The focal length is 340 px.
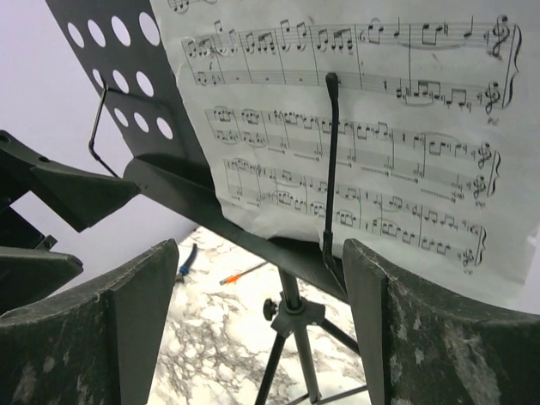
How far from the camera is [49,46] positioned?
2.193ft

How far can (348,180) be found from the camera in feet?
0.607

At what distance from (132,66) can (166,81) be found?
0.047 meters

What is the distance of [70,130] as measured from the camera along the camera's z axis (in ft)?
2.399

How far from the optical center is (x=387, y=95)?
141 mm

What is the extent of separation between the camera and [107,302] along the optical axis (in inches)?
3.43

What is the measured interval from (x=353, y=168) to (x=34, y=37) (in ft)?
2.458

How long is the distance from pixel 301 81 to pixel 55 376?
0.151 m

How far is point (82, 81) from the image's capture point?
73.0 centimetres

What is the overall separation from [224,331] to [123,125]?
0.495m

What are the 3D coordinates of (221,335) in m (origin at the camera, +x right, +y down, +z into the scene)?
(-0.101, 0.280, 0.703)

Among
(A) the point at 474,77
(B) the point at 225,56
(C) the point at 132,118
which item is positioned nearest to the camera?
(A) the point at 474,77

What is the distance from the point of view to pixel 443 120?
0.429 feet

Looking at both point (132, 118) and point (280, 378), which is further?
point (280, 378)

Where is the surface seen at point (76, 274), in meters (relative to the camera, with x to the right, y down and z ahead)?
(-0.109, 0.041, 0.189)

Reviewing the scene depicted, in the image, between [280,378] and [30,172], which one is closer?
[30,172]

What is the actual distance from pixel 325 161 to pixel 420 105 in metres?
0.064

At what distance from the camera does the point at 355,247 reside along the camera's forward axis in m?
0.128

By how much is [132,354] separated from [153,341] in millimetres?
18

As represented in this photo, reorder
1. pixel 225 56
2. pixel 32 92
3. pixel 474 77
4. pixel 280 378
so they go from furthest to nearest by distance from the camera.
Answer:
pixel 32 92 → pixel 280 378 → pixel 225 56 → pixel 474 77

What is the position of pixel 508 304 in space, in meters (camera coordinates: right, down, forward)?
(0.117, 0.050, 0.162)

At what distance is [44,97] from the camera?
678 mm

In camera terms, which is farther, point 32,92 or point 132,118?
point 32,92
